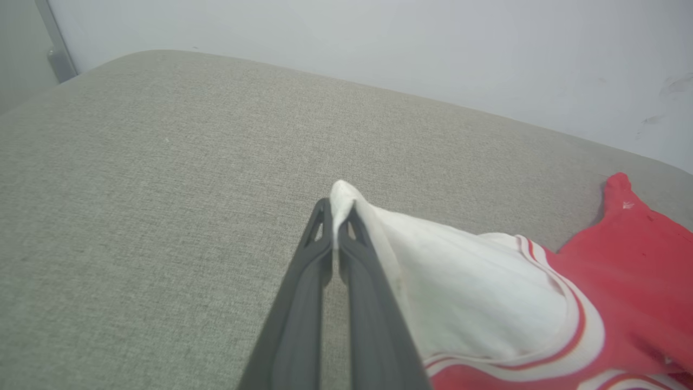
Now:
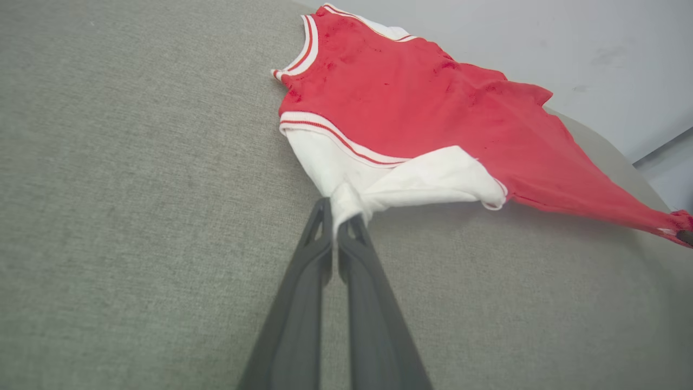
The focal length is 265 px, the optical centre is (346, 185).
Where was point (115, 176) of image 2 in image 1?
[189, 311]
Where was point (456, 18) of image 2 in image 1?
[500, 68]
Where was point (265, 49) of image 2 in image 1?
[320, 143]
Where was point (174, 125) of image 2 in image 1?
[243, 246]
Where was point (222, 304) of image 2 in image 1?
out of view
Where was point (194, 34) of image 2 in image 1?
[255, 137]
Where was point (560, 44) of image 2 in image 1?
[620, 79]
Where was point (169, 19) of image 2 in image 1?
[233, 124]
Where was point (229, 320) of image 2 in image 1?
out of view
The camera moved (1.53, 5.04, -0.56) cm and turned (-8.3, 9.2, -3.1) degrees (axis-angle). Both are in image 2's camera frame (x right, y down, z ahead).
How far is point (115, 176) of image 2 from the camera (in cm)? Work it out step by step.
Same point in image 1: (189, 311)
Lens distortion: too large to triangulate
Depth ≈ 14.3 cm
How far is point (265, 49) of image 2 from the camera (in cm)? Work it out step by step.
Same point in image 1: (320, 143)
Lens distortion: small
Without the rotation = (320, 143) rotated by (8.3, -9.2, 3.1) degrees = (278, 98)
Shift in y = 98 - 49 = 49 px
Pixels from centre = 98 - 185 = -87 px
Depth = (focal length × move down - pixels from centre × move ahead) / shift = (265 × 5.04 - (-87) × (-0.56)) / 49 = (1335.6 - 48.72) / 49 = 1286.88 / 49 = 26.3 cm
